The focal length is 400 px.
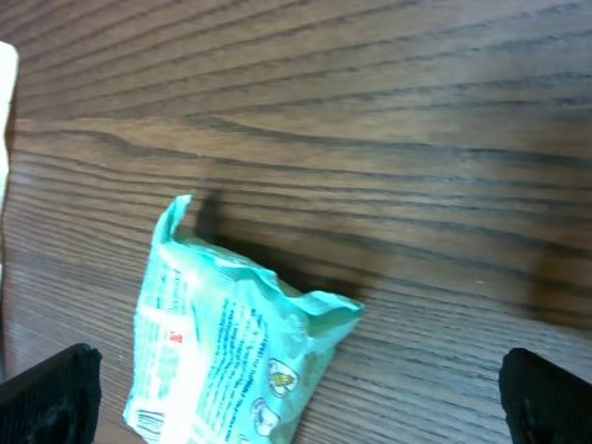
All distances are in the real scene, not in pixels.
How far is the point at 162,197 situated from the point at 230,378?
7.9cm

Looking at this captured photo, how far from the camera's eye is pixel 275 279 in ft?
0.384

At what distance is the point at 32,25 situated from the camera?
7.50 inches

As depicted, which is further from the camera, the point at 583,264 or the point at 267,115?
the point at 267,115

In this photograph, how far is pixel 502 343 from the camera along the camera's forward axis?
11.2 cm

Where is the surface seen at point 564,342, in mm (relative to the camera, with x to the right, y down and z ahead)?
(72, 32, 104)

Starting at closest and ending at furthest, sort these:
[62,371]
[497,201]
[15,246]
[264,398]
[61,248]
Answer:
1. [62,371]
2. [497,201]
3. [264,398]
4. [61,248]
5. [15,246]

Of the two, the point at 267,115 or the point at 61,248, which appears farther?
the point at 61,248

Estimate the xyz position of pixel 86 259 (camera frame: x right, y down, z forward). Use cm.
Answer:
(-10.5, 1.9, 20.5)

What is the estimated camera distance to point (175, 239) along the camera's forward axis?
0.134 meters

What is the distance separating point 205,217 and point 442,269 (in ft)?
0.299

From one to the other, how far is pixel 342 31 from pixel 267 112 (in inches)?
1.41

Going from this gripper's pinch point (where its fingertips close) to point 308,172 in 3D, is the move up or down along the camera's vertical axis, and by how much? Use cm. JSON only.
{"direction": "up", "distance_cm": 5.1}

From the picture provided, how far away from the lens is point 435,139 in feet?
0.363

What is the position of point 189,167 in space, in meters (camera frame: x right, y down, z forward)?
(-0.042, -0.022, 0.158)

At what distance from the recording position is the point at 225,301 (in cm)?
12.3

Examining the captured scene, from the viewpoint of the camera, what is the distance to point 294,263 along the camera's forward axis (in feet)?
0.468

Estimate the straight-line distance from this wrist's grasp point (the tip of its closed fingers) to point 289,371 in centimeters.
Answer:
2.5

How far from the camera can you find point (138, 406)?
16.6 centimetres

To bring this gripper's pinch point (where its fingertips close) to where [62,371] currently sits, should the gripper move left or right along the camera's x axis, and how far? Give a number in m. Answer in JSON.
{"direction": "left", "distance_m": 0.051}

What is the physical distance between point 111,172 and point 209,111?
0.064m

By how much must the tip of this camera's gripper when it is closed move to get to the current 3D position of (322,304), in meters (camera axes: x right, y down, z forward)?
(0.004, -0.011, 0.020)

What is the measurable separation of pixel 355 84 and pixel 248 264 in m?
0.063

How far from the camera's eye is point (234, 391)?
13.5 cm

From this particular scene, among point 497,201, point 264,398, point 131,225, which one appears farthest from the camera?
point 131,225

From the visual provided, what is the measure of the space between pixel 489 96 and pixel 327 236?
6.3cm

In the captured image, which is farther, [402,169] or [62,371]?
[402,169]
